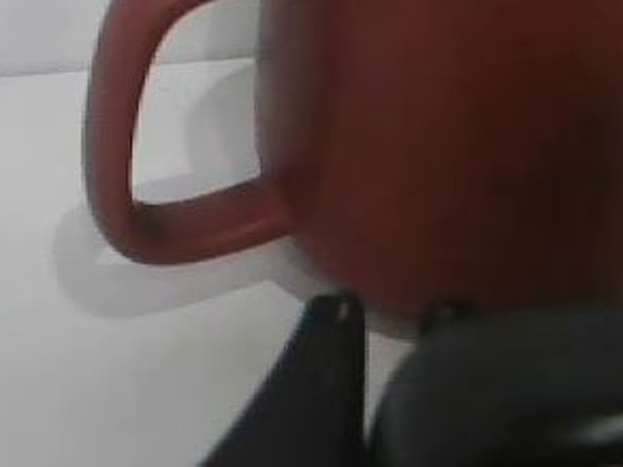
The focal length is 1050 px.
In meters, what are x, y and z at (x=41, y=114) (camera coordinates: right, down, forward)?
(-0.064, -0.028, 0.251)

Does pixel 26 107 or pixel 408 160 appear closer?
pixel 408 160

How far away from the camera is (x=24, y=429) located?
0.17 meters

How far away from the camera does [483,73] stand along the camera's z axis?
15.6 cm

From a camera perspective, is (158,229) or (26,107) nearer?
(158,229)

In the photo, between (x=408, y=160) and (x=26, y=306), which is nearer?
(x=408, y=160)

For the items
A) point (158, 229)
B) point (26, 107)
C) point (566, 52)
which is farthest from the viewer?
point (26, 107)

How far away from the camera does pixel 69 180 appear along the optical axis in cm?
22.9

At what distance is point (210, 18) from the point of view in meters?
0.27

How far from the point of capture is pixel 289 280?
0.661ft

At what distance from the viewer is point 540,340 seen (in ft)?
0.24

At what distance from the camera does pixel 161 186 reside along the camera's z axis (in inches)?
8.95

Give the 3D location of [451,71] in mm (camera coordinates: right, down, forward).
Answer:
(21, -24, 157)

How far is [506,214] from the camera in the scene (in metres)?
0.17

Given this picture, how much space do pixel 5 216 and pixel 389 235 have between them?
0.282ft

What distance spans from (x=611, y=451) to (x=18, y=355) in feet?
0.45

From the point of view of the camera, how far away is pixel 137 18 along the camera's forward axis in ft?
0.51

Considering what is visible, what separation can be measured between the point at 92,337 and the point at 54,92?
0.299 feet

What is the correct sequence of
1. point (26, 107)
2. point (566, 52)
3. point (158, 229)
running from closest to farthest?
1. point (566, 52)
2. point (158, 229)
3. point (26, 107)

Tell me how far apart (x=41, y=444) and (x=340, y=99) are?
7.0 centimetres

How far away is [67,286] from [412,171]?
72 mm

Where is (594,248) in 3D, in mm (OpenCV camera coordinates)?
(46, 2, 173)
